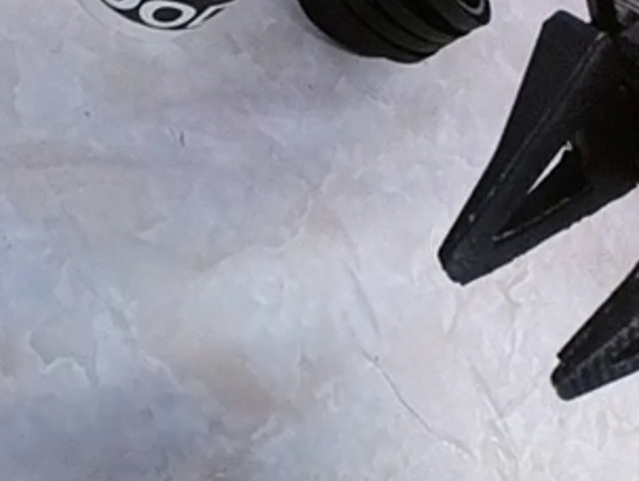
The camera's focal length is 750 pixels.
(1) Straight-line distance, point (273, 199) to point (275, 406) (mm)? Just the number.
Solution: 80
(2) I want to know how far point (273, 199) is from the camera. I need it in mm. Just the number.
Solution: 288
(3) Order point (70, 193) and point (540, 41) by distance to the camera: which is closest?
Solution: point (540, 41)
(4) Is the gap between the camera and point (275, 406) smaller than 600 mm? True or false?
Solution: True
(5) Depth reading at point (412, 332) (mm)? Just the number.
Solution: 312
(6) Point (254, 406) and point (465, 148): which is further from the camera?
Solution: point (465, 148)
